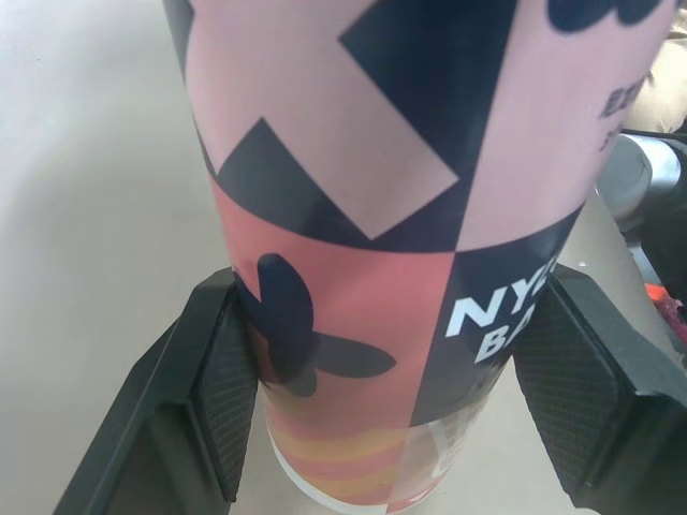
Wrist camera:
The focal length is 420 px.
Question: Estimate the distance from the camera to the surface at (158, 363).
Answer: 6.1 cm

Question: At what distance from the camera does the surface at (585, 357) appear?
Answer: 6.2 cm

Question: Depth of the surface at (402, 397) from the viewer?
Answer: 6.6 cm

Question: The surface at (522, 356) — depth?
Answer: 7.9 cm

Question: Please tell me the depth of the surface at (324, 388) as seen from the camera.
Answer: 6.7 cm

Question: How far into the scene is the surface at (580, 486), counting from the camera?
Answer: 6.6 cm

Question: Depth to the surface at (368, 351), please.
Answer: 6.0 cm

